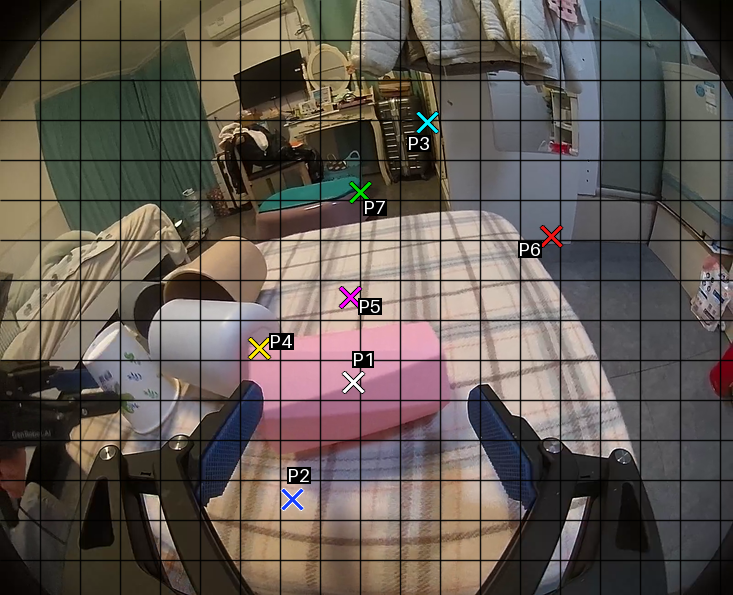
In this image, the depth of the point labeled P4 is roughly thirteen centimetres.
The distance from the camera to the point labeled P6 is one hundred eleven centimetres.
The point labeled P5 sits twenty-six centimetres from the camera.
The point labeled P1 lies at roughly thirteen centimetres from the camera.
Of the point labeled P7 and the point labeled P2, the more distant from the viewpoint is the point labeled P7.
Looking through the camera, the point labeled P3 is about one hundred ninety-two centimetres away.
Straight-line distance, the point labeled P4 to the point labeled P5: fourteen centimetres.
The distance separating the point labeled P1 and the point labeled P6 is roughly one hundred thirty-eight centimetres.
